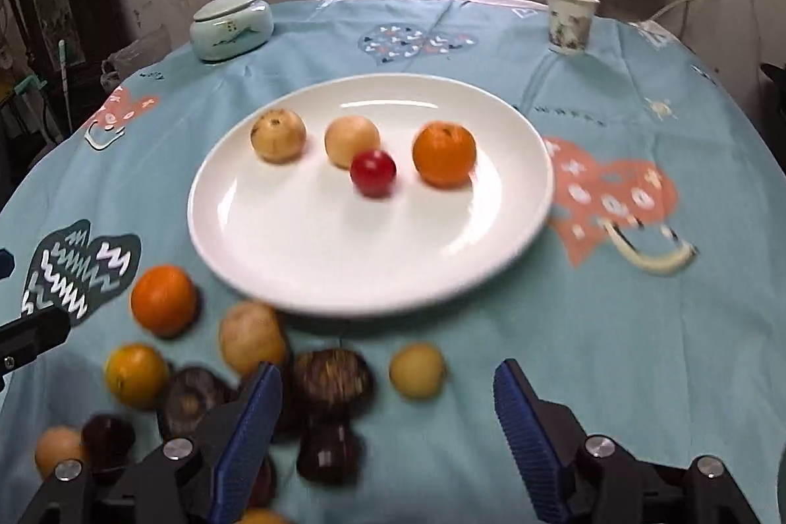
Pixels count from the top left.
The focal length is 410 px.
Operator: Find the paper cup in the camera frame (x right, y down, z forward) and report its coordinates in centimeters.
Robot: (23.3, -31.9, 40.5)
